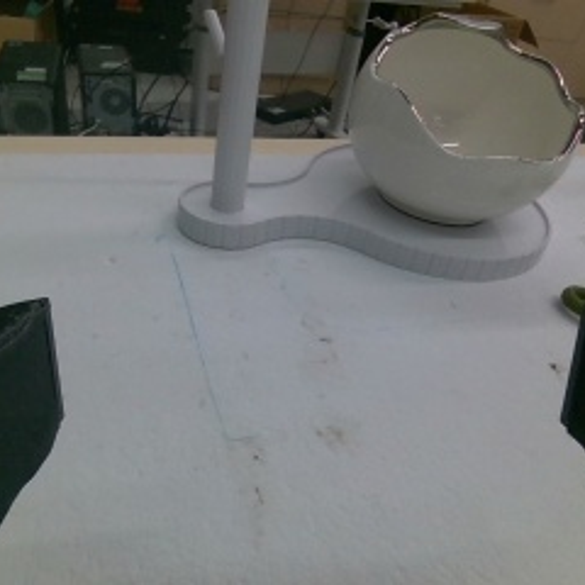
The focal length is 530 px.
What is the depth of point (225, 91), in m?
0.271
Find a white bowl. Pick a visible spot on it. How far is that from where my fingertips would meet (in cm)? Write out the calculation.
Where the fingertips would meet: pixel (303, 327), depth ≈ 11.4 cm
White bowl: pixel (464, 115), depth ≈ 36.8 cm
Ahead = object depth - fingertip depth = 36.8 - 11.4 = 25.4 cm
Right of the fingertips ≈ 13.4 cm
Down from the fingertips ≈ -13.1 cm
Distance = sqrt(ahead^2 + right^2 + down^2) = sqrt(25.4^2 + 13.4^2 + (-13.1)^2) = 31.6 cm
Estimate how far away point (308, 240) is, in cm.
32.4
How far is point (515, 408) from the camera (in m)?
0.234
